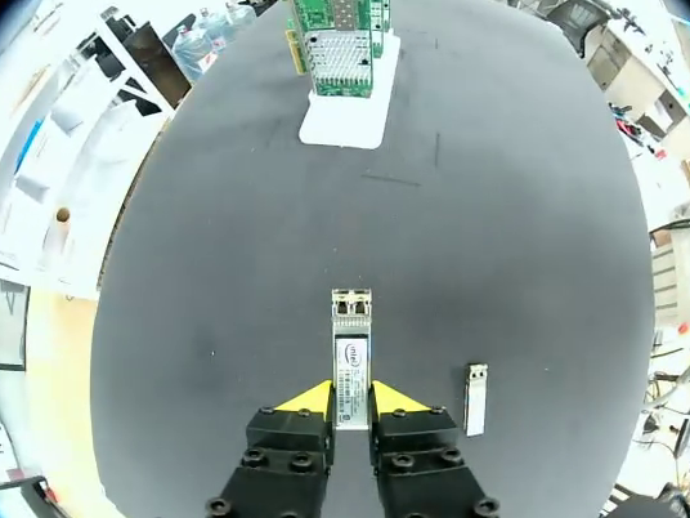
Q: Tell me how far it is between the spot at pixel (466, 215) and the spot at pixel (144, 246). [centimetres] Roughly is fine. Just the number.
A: 32
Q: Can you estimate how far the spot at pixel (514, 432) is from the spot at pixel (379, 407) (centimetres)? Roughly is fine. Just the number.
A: 17
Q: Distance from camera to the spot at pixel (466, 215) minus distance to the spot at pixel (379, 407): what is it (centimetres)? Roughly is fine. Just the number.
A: 13
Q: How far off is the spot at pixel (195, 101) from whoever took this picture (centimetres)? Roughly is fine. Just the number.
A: 30
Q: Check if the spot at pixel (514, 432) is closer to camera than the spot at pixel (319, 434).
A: no
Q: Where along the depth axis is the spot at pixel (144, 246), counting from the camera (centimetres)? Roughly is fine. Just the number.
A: 24
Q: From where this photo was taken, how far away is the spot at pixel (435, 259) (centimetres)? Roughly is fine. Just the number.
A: 21
